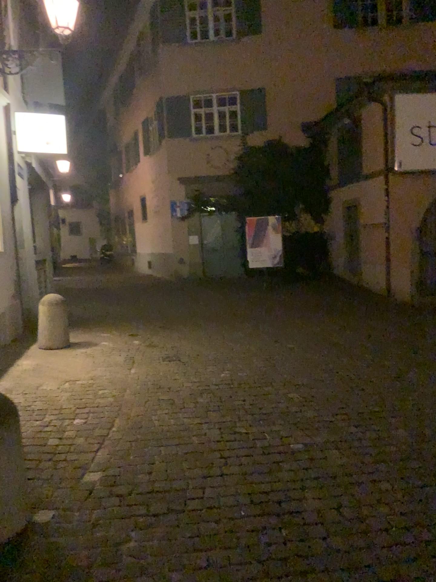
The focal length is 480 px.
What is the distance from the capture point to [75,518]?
2.48 m

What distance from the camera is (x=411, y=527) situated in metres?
2.42

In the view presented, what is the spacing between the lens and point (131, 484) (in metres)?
2.81

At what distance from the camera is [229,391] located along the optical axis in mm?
4426

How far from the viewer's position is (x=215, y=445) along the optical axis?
3.33 meters

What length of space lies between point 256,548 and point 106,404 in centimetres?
217

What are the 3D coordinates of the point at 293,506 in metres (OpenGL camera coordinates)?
(0.40, -1.18, -2.57)

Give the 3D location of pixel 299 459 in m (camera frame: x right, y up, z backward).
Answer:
(0.53, -1.13, -3.12)

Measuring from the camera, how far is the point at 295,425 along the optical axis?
368 centimetres

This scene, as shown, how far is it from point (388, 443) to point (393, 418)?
1.54ft

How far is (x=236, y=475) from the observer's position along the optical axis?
2918 mm

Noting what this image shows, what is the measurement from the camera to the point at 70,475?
2.92m

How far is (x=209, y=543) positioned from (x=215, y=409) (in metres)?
1.74

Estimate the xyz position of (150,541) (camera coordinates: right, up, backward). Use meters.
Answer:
(-0.32, -1.21, -2.29)

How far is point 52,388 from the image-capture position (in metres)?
4.52
